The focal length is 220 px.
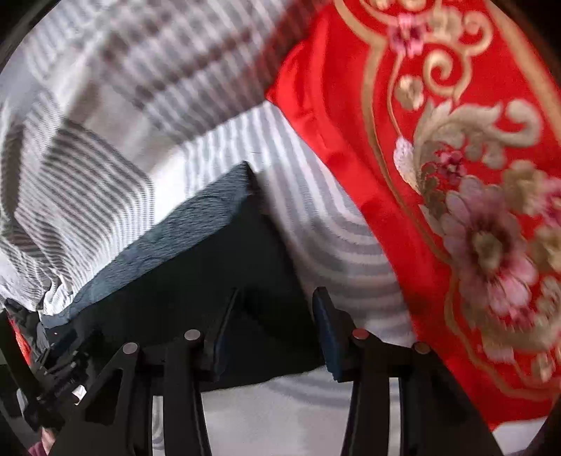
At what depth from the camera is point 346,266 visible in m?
0.148

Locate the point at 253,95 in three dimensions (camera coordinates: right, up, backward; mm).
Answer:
(-22, 143, -181)

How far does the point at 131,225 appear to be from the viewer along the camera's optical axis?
20.9 centimetres

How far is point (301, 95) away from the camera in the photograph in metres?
0.149

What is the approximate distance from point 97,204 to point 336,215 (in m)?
0.304

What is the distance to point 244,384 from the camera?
136mm

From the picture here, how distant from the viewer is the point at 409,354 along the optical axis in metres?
0.064

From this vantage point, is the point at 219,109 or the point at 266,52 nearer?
the point at 266,52

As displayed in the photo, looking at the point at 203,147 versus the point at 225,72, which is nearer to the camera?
the point at 225,72

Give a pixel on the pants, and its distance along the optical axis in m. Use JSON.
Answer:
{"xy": [217, 281], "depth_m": 0.157}

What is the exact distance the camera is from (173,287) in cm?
17.0

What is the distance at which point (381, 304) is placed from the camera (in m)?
0.133

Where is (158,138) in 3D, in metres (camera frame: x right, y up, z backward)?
(-0.131, 0.112, -0.196)

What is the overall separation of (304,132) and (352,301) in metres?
0.136

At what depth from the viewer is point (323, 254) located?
0.155 meters

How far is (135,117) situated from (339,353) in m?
0.246

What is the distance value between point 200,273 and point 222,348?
0.314 ft

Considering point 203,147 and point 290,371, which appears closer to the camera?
point 290,371
